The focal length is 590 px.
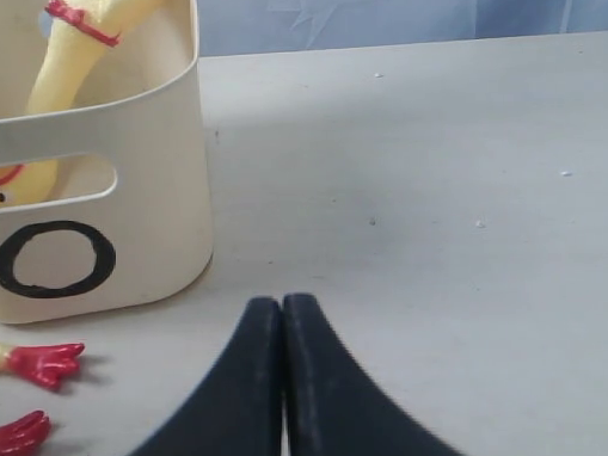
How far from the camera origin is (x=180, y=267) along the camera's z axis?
35.7 centimetres

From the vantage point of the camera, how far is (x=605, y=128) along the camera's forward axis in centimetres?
50.6

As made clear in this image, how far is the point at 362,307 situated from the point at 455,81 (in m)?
0.32

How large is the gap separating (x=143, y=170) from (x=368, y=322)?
0.15 metres

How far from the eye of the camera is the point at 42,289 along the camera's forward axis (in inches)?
13.14

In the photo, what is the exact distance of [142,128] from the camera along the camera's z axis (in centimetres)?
27.7

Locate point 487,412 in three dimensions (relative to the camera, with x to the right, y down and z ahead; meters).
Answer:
(0.090, 0.090, 0.306)

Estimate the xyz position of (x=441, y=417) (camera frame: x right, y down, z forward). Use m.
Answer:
(0.067, 0.093, 0.304)

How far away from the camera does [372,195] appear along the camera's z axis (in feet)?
1.45

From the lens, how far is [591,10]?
725mm

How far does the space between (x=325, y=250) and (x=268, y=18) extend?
42.0 cm

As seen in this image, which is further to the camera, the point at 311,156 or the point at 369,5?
the point at 369,5

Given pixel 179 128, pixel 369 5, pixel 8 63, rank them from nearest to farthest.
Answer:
pixel 179 128, pixel 8 63, pixel 369 5

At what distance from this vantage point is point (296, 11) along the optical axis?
707 millimetres

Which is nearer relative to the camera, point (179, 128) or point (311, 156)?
point (179, 128)

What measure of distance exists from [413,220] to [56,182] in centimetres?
27.3

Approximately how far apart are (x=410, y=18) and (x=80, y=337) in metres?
0.55

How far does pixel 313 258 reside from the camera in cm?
39.3

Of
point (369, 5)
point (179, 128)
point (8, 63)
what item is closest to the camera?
point (179, 128)

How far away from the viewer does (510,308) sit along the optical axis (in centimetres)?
35.6

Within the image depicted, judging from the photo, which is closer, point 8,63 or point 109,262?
point 109,262

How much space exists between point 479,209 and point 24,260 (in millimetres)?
298

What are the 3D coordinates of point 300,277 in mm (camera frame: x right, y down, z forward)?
(-2, 32, 380)
